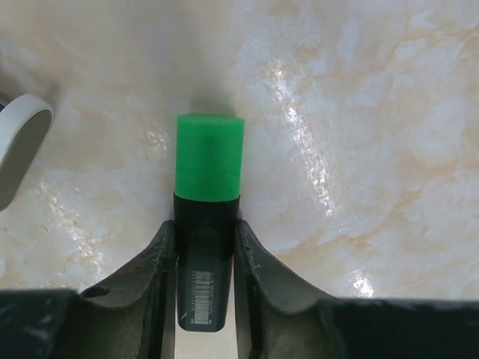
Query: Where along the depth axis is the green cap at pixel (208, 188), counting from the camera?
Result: about 12.6 cm
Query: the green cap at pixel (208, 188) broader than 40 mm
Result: no
